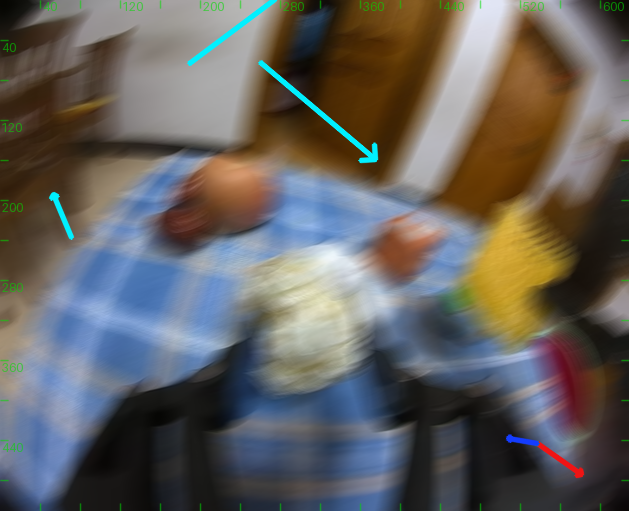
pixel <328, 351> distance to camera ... 9.2 cm
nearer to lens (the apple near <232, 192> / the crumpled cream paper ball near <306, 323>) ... The crumpled cream paper ball
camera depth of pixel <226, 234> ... 21.5 cm
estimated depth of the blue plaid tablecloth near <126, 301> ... 13.9 cm
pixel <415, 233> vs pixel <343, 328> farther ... Pixel <415, 233>
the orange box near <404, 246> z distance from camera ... 20.3 cm
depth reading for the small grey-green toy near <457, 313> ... 19.9 cm
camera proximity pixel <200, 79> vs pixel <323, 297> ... Pixel <323, 297>
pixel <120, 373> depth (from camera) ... 10.4 cm
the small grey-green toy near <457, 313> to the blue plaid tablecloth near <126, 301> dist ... 27.6 cm
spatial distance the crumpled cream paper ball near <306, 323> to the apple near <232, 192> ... 13.3 cm
